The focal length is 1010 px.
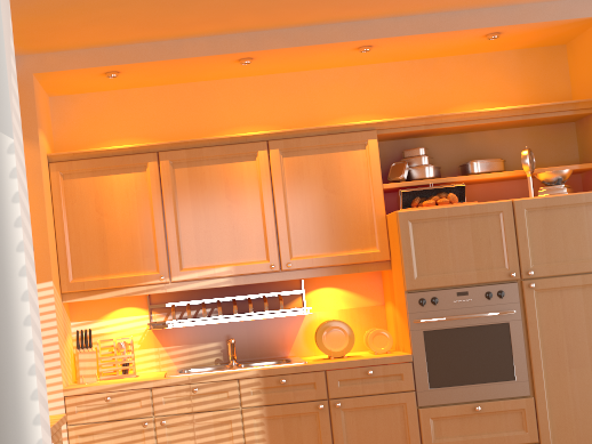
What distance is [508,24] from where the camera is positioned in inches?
215

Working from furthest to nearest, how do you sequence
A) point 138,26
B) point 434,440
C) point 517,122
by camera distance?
1. point 517,122
2. point 434,440
3. point 138,26

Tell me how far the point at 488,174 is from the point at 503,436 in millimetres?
1418

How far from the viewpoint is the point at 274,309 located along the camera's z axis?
19.0 feet

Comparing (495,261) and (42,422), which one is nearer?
(42,422)

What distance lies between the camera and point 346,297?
5.86 m

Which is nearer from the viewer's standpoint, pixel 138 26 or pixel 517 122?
pixel 138 26

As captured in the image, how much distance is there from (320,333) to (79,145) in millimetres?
1754

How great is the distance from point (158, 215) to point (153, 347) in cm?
80

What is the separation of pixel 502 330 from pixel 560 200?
0.74m

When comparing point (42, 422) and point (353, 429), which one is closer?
point (42, 422)

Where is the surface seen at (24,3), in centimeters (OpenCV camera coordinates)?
(-118, -95, 435)

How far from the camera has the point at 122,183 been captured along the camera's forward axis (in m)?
5.46

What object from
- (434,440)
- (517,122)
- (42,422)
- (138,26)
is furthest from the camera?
(517,122)

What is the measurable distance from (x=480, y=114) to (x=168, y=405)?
90.9 inches

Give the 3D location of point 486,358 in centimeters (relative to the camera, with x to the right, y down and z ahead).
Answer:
(97, 71, 531)

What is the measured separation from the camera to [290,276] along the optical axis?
18.2 feet

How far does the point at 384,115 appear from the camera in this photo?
19.6ft

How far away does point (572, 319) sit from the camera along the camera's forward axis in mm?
5374

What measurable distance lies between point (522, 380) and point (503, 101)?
167 cm

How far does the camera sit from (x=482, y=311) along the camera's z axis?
17.5 feet

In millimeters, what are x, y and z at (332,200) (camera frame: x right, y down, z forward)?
(191, -116, 5570)

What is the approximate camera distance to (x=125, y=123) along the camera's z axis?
19.1 feet
